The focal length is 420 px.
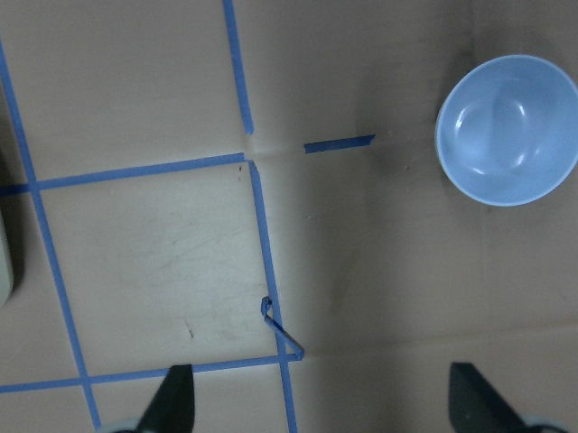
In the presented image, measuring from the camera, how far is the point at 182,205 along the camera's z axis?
17.79 inches

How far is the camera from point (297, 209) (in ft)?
1.482

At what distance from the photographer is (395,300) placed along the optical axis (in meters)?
0.472

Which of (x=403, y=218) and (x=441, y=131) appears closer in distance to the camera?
(x=441, y=131)

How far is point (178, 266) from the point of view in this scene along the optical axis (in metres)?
0.467

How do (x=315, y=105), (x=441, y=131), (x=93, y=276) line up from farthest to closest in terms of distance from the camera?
(x=93, y=276) > (x=315, y=105) > (x=441, y=131)

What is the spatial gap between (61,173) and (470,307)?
474 millimetres

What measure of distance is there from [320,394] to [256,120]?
328mm

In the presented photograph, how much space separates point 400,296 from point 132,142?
33.7 cm

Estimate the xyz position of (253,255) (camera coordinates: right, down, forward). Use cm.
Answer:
(-4.4, 4.4, 46.3)

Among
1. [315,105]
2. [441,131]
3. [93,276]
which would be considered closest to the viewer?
[441,131]

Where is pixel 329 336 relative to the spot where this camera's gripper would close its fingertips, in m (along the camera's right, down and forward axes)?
(0.030, 0.082, 0.322)

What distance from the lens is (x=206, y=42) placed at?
0.417m

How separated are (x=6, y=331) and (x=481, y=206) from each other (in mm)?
560

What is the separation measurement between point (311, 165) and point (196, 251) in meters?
0.158

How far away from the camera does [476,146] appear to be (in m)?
0.429

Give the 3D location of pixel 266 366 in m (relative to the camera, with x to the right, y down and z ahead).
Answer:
(-0.031, 0.178, 0.492)

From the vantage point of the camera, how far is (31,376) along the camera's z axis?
500mm

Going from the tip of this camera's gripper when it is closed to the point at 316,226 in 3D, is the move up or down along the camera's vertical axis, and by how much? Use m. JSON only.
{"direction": "up", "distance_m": 0.046}

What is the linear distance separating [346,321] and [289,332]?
0.067 meters

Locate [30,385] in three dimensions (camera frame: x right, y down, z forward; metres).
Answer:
(-0.318, 0.206, 0.502)

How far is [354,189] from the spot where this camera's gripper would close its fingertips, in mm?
304

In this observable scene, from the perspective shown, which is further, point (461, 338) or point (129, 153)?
point (461, 338)

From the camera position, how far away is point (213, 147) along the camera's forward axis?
43.9cm

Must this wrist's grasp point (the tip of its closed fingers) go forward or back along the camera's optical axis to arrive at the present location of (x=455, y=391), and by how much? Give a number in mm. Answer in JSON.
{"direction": "back", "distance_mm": 21}

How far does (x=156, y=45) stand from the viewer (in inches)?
16.48

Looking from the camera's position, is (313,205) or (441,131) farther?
(313,205)
